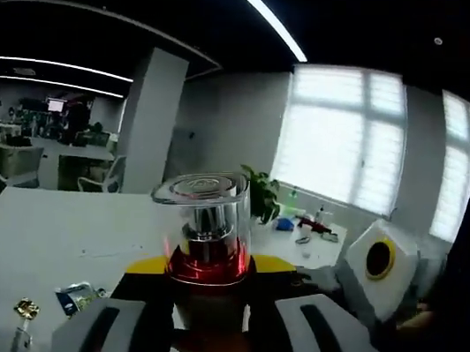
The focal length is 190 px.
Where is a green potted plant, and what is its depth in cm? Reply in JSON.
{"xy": [264, 209], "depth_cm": 96.0}
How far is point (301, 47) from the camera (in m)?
1.69
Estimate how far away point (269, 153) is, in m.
2.56
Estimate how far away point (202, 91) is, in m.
3.71
